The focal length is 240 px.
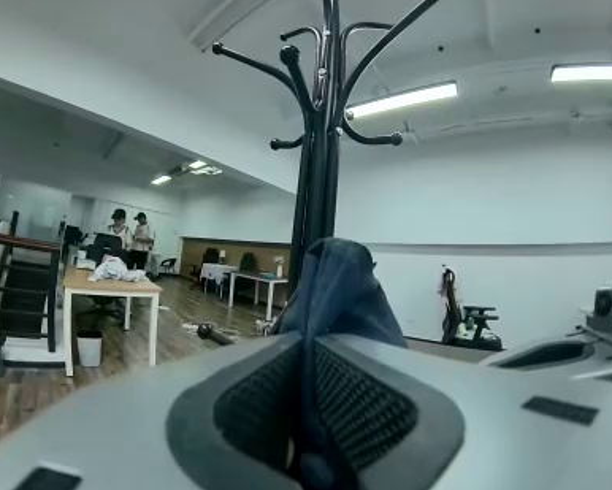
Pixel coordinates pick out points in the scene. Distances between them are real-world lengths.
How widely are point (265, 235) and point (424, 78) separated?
3.762 metres

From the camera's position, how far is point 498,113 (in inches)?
91.27

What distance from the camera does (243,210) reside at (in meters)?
5.096

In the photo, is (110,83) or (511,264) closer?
(110,83)

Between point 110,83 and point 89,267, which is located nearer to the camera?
point 110,83

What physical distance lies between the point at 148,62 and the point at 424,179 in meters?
3.716

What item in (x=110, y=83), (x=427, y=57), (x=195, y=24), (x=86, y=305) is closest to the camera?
(x=110, y=83)

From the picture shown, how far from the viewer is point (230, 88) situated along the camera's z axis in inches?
96.59

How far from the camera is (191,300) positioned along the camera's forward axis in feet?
14.431

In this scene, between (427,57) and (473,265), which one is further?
(473,265)

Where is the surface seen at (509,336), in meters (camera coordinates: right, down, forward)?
(2.722, 1.320, 2.622)

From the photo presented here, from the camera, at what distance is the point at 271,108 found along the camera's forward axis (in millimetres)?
2987

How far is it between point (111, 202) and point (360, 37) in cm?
616.1

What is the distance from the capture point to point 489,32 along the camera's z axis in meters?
1.413

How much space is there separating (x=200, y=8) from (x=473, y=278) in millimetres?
4560

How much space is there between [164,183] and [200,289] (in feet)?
9.019

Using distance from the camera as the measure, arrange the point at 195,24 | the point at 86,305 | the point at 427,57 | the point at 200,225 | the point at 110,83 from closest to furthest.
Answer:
the point at 110,83 < the point at 195,24 < the point at 427,57 < the point at 86,305 < the point at 200,225

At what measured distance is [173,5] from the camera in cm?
146.0

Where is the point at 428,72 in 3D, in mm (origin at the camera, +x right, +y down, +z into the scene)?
(1415, -1914, 2109)

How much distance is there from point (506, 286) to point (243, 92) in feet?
14.058

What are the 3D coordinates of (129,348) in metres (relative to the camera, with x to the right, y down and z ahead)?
(-1.792, 1.111, 2.072)

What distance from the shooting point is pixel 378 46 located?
0.253m

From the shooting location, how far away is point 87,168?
412.8 cm
